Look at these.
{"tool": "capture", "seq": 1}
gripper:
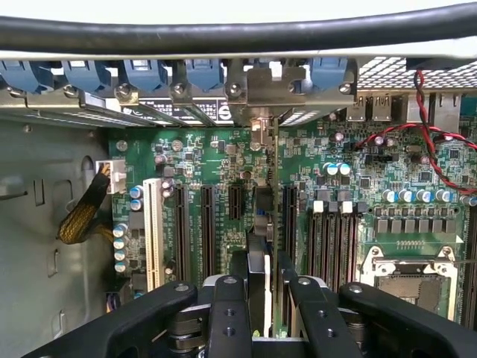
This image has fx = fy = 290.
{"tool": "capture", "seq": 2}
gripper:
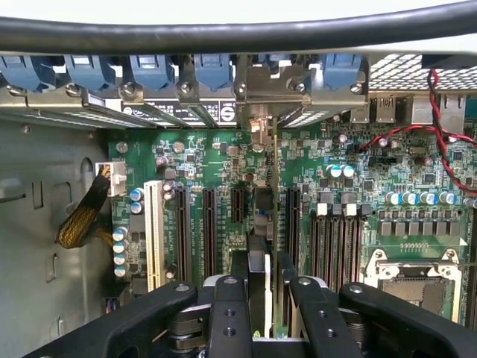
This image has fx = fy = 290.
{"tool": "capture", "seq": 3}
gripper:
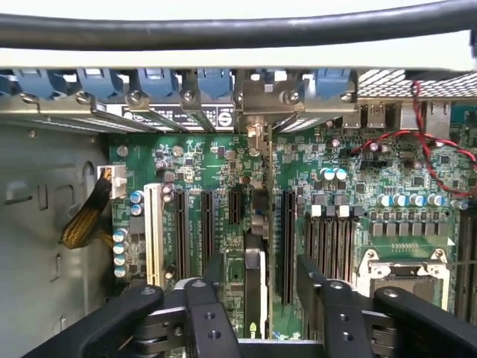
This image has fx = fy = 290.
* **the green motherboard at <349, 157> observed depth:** 22.5 centimetres
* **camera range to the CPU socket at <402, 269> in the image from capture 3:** 23.2 centimetres
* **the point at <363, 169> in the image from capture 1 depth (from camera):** 22.0 centimetres
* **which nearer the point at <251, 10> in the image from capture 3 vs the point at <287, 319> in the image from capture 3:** the point at <251, 10> in the image from capture 3
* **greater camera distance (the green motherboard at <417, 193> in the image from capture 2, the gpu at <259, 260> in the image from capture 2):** the green motherboard
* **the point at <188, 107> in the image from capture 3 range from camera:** 11.3 centimetres
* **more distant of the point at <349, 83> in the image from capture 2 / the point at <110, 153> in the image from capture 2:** the point at <110, 153> in the image from capture 2
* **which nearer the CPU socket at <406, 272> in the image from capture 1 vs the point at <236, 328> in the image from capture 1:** the point at <236, 328> in the image from capture 1
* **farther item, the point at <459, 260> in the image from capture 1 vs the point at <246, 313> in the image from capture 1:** the point at <459, 260> in the image from capture 1
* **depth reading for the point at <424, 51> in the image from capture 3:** 7.1 centimetres
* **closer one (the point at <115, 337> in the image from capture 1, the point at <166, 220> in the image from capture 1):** the point at <115, 337> in the image from capture 1
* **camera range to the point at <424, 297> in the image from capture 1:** 22.8 centimetres
